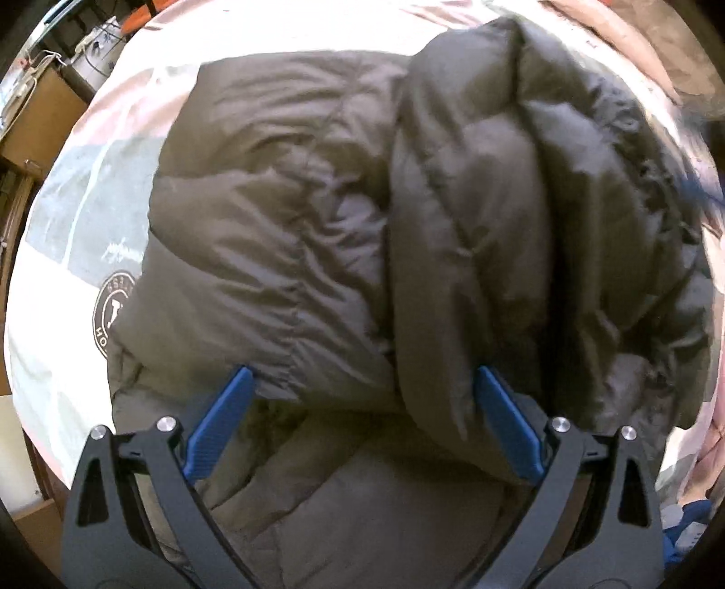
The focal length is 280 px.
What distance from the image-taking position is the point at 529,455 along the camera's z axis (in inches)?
2.46

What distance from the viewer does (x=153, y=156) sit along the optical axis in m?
0.200

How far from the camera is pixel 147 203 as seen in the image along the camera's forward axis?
0.198 metres

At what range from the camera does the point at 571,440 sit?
0.185ft

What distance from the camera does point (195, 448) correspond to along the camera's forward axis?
0.207 ft

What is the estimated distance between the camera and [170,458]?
0.177 ft
